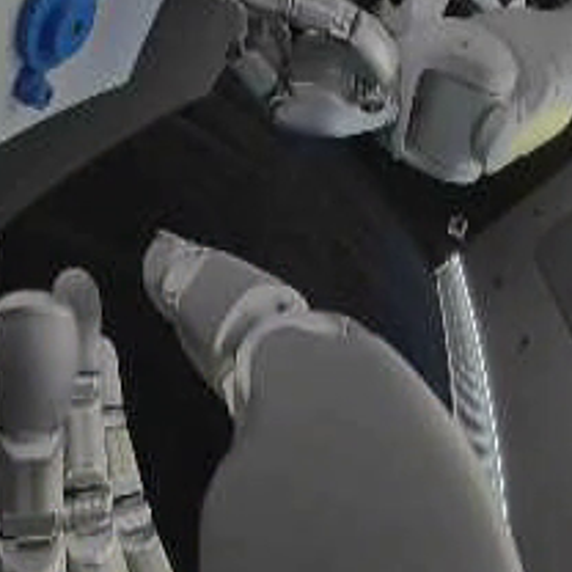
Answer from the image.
Query: what depth is the surface at column 463, row 353 at
Result: 5.8 feet
Query: how far away is the surface at column 325, row 246 from the camera in this shot
Result: 4.4 feet
Query: Measure the straight-line distance from the surface at column 490, row 243 to the surface at column 463, row 353.
Result: 2.1 feet
Query: Compute the depth of the surface at column 4, row 59 in camera coordinates.
Result: 0.5 feet
Query: What distance is the surface at column 490, row 243 from the camera at?
Result: 6.8 feet
Query: does the surface at column 405, row 281 sit closer to the lens than the surface at column 160, row 31 does
Result: nope
Query: Estimate the distance between the camera and the surface at column 281, row 152.
Result: 4.6 feet
